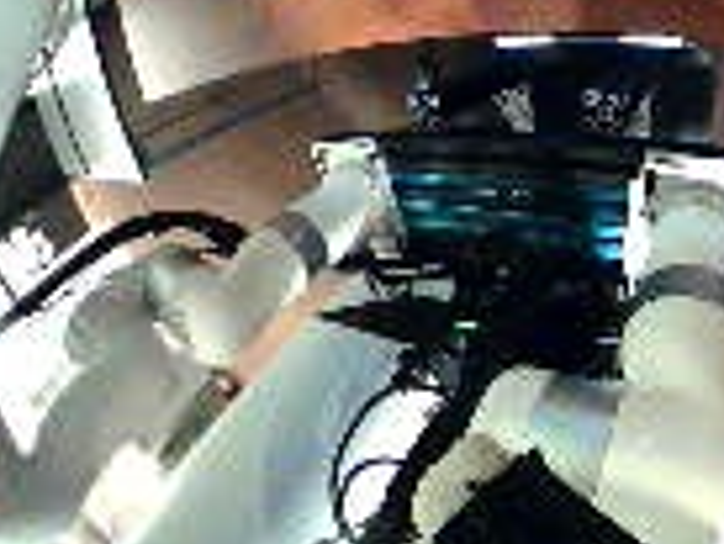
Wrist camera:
Prompt: Distance of the surface at [536, 198] from camera < 30 cm?
1. No
2. Yes
Response: 1

Prompt: Distance of the surface at [309, 372] from camera < 70 cm?
1. Yes
2. No
Response: 2

Prompt: Distance of the surface at [388, 235] from camera < 100 cm?
1. No
2. Yes
Response: 2

Prompt: Distance of the surface at [679, 451] from camera < 9 cm?
1. No
2. Yes
Response: 1

Prompt: Distance of the surface at [620, 39] from camera < 100 cm?
1. No
2. Yes
Response: 2

Prompt: Distance of the surface at [356, 203] from camera < 100 cm?
1. No
2. Yes
Response: 2

